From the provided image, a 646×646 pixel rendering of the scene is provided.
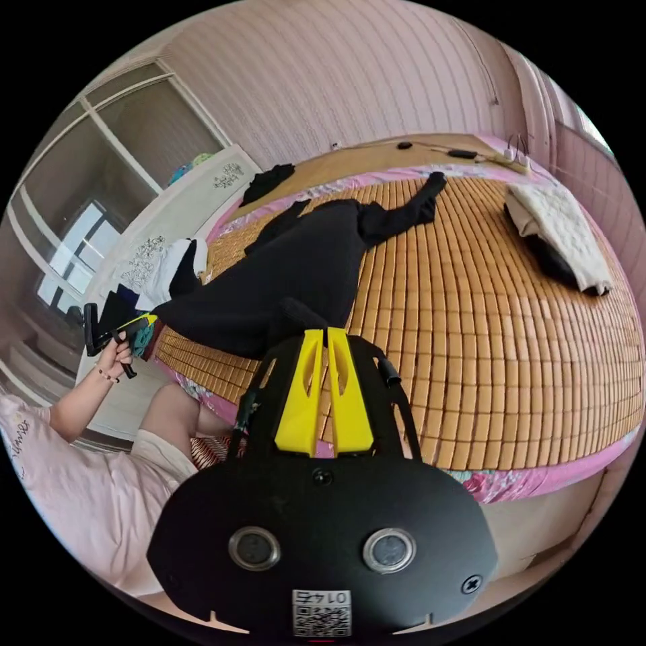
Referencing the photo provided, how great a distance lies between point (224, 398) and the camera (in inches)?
17.60

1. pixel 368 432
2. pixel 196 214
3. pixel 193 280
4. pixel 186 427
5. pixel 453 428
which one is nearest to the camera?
pixel 368 432

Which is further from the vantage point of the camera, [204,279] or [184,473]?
[204,279]

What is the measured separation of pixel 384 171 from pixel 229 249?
0.976 meters

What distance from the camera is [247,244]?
0.873m

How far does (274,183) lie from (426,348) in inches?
72.15

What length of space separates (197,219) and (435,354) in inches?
75.51

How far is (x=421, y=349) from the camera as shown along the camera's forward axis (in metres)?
0.310

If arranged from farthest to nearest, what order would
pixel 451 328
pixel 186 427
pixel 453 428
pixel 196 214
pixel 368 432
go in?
pixel 196 214 → pixel 186 427 → pixel 451 328 → pixel 453 428 → pixel 368 432

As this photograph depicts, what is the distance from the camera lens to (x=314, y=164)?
4.353ft

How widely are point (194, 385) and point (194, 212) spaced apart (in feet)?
5.064

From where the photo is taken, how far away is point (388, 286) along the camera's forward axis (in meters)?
0.403

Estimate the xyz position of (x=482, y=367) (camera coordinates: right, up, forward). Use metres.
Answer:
(0.269, -0.065, 0.247)

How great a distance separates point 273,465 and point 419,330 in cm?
34.5

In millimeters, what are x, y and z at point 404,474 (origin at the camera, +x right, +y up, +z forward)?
(24, -43, 42)

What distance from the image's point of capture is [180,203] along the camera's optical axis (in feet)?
3.588

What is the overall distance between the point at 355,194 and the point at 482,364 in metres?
0.828

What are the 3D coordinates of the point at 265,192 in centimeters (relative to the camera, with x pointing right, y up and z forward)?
(-50.9, 117.6, 134.0)

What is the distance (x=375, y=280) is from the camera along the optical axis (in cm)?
42.4

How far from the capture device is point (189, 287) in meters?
0.765

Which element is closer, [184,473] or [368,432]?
[368,432]

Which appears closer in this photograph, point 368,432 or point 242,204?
point 368,432

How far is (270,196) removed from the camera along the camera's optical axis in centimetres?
125.3
